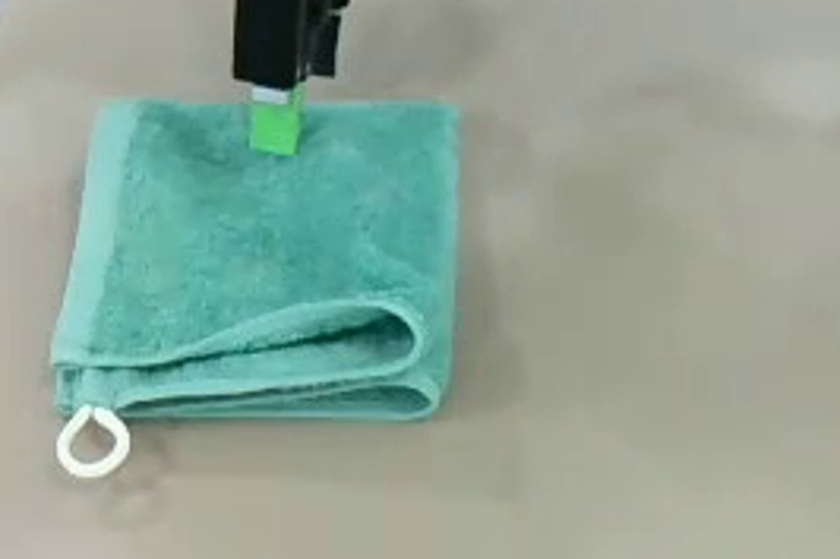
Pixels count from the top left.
Input: If this image were split down the middle into two tiles, which tile would hold the part of the green towel seen at (247,282), left or right?
Output: Left
Input: Is the green towel seen at (247,282) neither right of the centre nor in the exact middle of the photo?
Output: Yes
